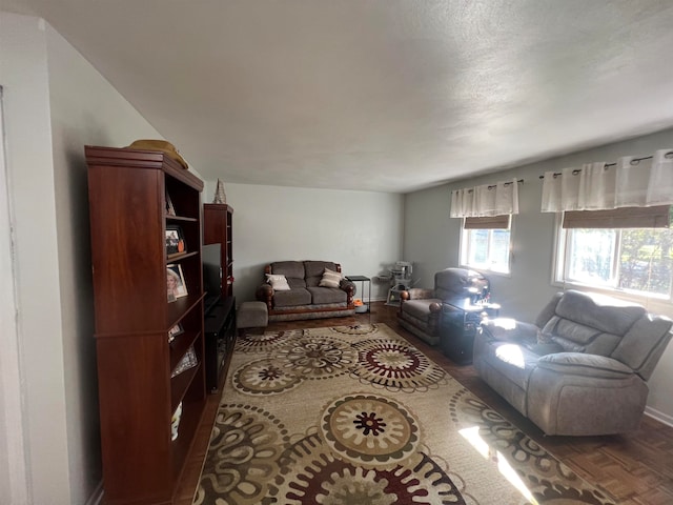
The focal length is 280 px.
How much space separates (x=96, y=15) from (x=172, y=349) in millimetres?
1734

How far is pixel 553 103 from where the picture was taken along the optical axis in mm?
1817

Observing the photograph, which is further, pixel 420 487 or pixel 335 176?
pixel 335 176

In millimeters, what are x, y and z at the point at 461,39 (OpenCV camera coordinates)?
(555, -948, 1228)

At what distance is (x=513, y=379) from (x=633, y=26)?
2256 millimetres

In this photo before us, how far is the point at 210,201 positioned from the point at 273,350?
301 cm

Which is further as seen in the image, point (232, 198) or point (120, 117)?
point (232, 198)

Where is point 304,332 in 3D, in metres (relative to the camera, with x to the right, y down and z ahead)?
(-0.47, 1.19, 4.07)

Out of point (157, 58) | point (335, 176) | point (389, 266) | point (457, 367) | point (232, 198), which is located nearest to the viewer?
point (157, 58)

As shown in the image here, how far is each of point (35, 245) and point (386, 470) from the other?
2.20 m

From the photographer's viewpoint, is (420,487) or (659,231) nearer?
(420,487)

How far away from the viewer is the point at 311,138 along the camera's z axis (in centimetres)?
261

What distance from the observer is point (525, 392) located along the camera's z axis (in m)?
2.13

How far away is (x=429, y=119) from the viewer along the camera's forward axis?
6.95 feet

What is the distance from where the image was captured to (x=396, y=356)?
3322 mm

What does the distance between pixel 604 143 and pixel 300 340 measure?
3.96m

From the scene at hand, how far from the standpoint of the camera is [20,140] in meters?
1.18

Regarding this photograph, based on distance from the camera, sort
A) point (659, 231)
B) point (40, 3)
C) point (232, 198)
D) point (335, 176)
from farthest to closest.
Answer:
point (232, 198)
point (335, 176)
point (659, 231)
point (40, 3)

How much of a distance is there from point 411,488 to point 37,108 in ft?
8.72

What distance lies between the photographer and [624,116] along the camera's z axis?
6.59 ft

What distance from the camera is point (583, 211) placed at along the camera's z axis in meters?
2.83

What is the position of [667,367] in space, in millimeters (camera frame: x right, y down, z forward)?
(2726, 949, 2271)

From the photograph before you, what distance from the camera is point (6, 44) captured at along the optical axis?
1159mm
